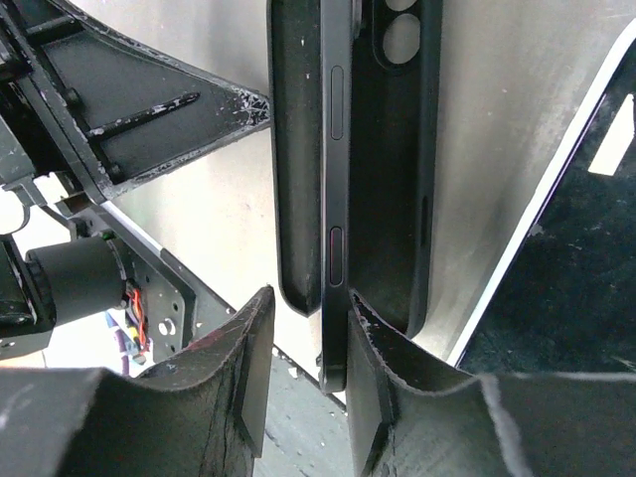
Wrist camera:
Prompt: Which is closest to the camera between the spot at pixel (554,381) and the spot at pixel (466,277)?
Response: The spot at pixel (554,381)

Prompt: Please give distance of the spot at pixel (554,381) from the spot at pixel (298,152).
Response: 156 millimeters

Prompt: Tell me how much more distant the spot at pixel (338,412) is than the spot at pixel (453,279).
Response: 59 millimeters

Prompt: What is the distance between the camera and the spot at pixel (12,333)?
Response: 245 millimeters

